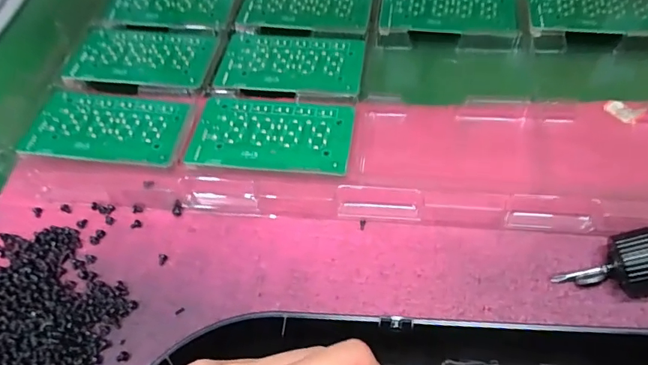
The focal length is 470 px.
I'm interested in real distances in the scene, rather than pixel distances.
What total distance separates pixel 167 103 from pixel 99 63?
0.069 m

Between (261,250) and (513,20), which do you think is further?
(513,20)

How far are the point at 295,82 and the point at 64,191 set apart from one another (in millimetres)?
171

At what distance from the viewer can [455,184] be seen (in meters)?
0.296

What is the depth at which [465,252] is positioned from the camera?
10.63 inches

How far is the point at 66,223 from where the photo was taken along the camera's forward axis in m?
0.311

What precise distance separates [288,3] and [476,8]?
15.3cm

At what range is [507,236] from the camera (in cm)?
27.0

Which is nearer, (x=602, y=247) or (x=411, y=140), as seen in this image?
(x=602, y=247)

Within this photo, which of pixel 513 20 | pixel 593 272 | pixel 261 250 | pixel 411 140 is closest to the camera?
pixel 593 272

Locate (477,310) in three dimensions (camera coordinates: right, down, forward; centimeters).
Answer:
(8.4, 7.0, 25.0)

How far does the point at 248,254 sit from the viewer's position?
28.8cm

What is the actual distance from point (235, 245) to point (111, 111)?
0.144m

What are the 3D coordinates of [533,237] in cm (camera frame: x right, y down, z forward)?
(12.3, 3.2, 26.8)

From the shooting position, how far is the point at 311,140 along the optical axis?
31.6 cm

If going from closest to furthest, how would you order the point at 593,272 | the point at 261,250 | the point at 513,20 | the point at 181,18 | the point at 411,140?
the point at 593,272 < the point at 261,250 < the point at 411,140 < the point at 513,20 < the point at 181,18

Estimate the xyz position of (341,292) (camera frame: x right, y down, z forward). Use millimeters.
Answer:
(10, 63, 267)

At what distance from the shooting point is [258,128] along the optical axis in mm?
327

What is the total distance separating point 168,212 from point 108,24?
0.630 feet

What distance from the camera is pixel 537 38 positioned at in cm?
34.6

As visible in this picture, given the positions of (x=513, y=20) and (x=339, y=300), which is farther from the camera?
(x=513, y=20)

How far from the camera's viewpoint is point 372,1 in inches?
15.44

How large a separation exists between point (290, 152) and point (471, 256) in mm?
132
